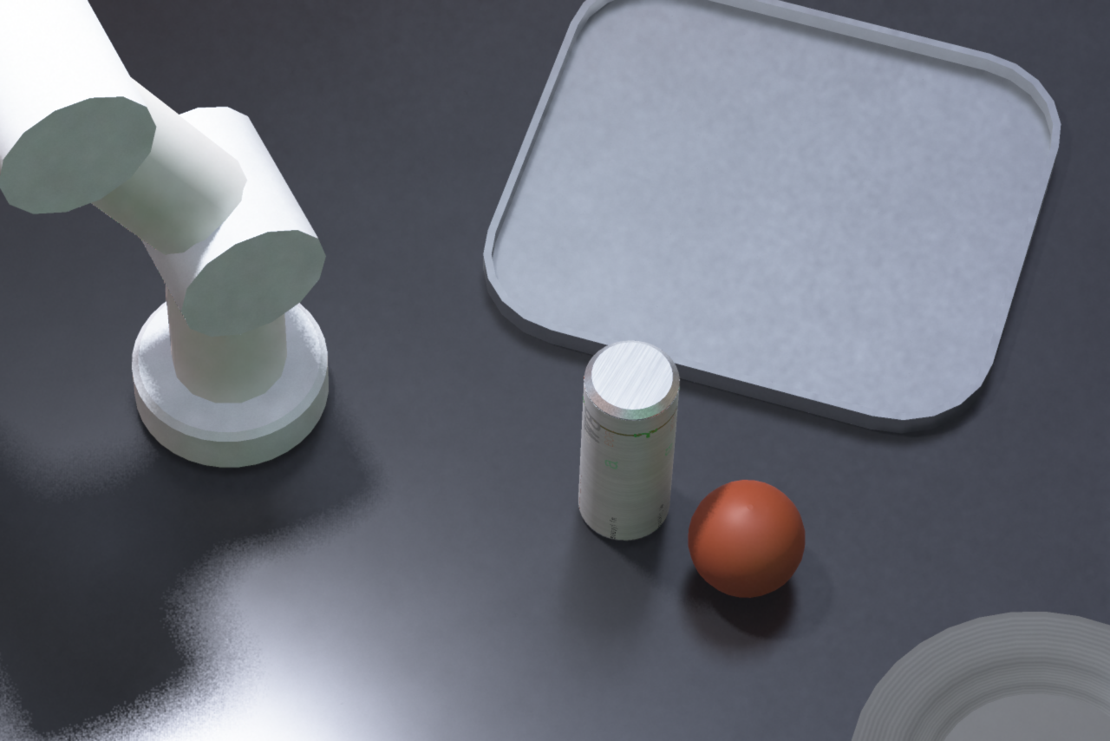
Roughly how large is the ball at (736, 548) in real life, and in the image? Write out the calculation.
Physical size ≈ 6.6 cm
Edge pixels: (705, 580), (788, 497)
Size in the image = √((788 − 705)² + (580 − 497)²) = 117 px
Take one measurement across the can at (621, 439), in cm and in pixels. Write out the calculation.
Physical size ≈ 5.2 cm
Edge pixels: (581, 438), (673, 442)
Size in the image = √((673 − 581)² + (442 − 438)²) = 92 px
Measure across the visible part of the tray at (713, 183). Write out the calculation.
Physical size ≈ 31.3 cm
Edge pixels: (526, 133), (1022, 266)
Size in the image = √((1022 − 526)² + (266 − 133)²) = 514 px
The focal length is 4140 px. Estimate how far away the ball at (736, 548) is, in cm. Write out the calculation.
Depth = focal length × physical size ÷ size in the image = 4140 × 6.6 ÷ 117 = 233.5 cm
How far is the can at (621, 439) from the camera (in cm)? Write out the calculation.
Depth = focal length × physical size ÷ size in the image = 4140 × 5.2 ÷ 92 = 234.0 cm
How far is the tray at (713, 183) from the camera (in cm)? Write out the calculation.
Depth = focal length × physical size ÷ size in the image = 4140 × 31.3 ÷ 514 = 252.1 cm
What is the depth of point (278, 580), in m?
2.37
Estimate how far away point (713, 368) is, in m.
2.44
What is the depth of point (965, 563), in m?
2.38
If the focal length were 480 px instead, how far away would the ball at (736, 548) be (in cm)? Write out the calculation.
Depth = focal length × physical size ÷ size in the image = 480 × 6.6 ÷ 117 = 27.1 cm
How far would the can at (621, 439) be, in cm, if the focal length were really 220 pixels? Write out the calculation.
Depth = focal length × physical size ÷ size in the image = 220 × 5.2 ÷ 92 = 12.4 cm
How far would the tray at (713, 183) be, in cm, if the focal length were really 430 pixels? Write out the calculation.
Depth = focal length × physical size ÷ size in the image = 430 × 31.3 ÷ 514 = 26.2 cm
